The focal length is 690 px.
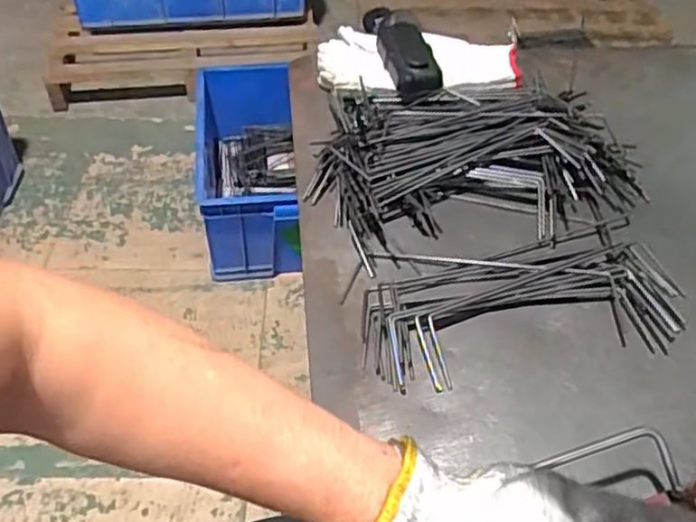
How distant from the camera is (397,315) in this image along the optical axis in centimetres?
51.5

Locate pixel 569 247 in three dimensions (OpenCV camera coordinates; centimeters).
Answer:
(18.6, -1.2, 57.7)

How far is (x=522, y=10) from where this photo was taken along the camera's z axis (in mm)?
2020

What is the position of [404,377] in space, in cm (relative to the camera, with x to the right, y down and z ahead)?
(4.0, 8.3, 48.6)

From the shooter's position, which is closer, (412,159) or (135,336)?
(135,336)

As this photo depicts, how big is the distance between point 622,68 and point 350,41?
309 millimetres

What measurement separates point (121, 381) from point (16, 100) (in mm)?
1989

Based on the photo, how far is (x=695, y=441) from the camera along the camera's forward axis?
45.0 cm

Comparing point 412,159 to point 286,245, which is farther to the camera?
point 286,245

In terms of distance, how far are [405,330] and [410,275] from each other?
0.185 ft

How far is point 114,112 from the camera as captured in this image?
196.3cm

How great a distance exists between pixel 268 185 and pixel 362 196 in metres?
1.111

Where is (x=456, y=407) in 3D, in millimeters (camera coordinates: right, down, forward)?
(74, 100, 470)

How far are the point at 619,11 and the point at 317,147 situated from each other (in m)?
1.798

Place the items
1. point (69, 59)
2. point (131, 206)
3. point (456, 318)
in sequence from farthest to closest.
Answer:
point (69, 59), point (131, 206), point (456, 318)

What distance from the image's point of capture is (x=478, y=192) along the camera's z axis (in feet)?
2.002

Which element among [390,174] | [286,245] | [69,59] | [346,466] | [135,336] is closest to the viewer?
[135,336]

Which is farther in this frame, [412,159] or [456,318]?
[412,159]

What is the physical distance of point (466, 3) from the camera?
2.043 m

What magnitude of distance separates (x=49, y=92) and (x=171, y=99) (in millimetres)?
346

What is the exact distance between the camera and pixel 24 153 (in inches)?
71.05

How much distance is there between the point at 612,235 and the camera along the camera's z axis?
0.584m

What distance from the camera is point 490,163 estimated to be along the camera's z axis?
0.612m
